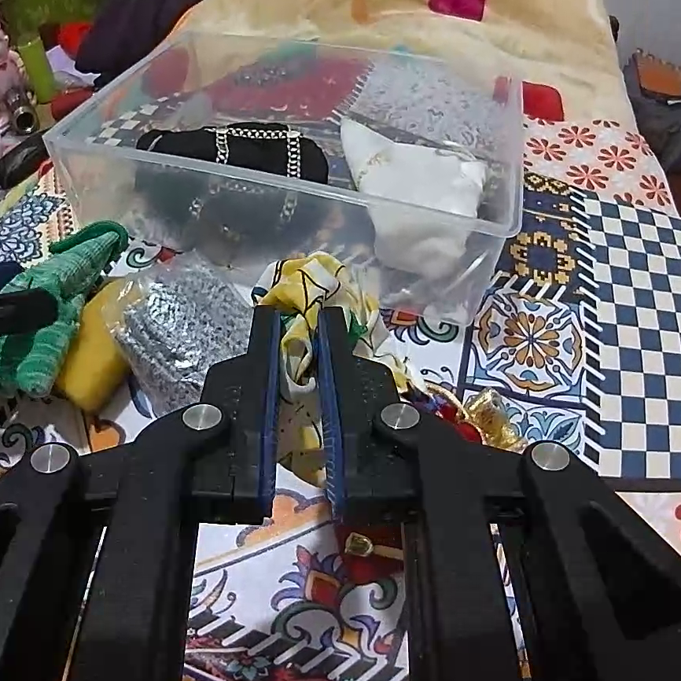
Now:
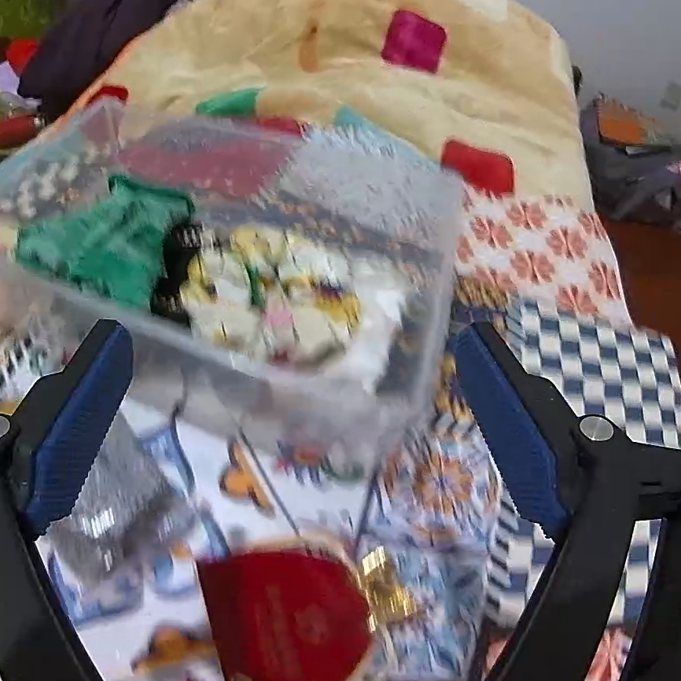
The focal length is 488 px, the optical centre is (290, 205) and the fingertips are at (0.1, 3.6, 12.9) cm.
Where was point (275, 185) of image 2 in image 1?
[346, 108]
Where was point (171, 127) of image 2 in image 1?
[241, 69]
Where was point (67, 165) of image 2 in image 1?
[145, 103]
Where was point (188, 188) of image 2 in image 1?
[266, 113]
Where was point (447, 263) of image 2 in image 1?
[515, 160]
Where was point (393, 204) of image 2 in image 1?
[454, 123]
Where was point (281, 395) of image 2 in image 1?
[378, 261]
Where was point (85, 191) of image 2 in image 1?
[166, 121]
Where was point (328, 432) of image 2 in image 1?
[423, 293]
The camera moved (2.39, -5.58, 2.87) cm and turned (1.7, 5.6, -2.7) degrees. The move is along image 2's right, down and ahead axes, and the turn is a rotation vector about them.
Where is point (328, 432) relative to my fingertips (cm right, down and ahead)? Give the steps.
In image 1: (423, 293)
Lens distortion: too large to triangulate
Depth ≈ 19.3 cm
Right of the camera ≈ 1.6 cm
Down from the camera ≈ 9.8 cm
From the fingertips = (right, down, depth) − fingertips = (1.6, 9.8, 19.3) − (0.1, 3.6, 12.9) = (1.5, 6.2, 6.4) cm
Is that point where the fingertips would close? no
